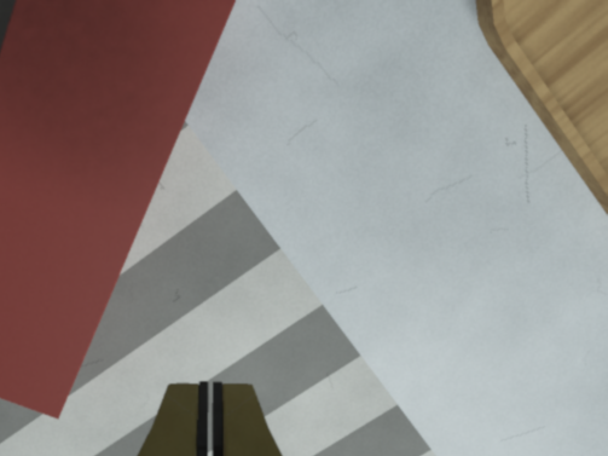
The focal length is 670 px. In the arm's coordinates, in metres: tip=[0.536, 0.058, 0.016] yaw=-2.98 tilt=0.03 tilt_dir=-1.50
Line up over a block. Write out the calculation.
Block: at (58, 189)
Going straight down, the gripper lands at: (210, 252)
Offset right in the picture: about -0.040 m
Offset up in the picture: about 0.026 m
Picture right, in the arm's axes = (cos(yaw), sin(yaw)) = (cos(-2.98), sin(-2.98)) = (-0.987, -0.161)
Picture up, in the arm's axes = (-sin(yaw), cos(yaw)) = (0.161, -0.987)
Move = offset right * picture right + offset up * picture up = -0.040 * (-0.987, -0.161) + 0.026 * (0.161, -0.987) = (0.044, -0.019) m
Target = tip + move = (0.536, 0.058) + (0.044, -0.019) = (0.580, 0.039) m
Distance to move = sqrt(0.044^2 + (-0.019)^2) = 0.048 m
Already lined up (within 0.02 m)? 0.048 >= 0.02, so no
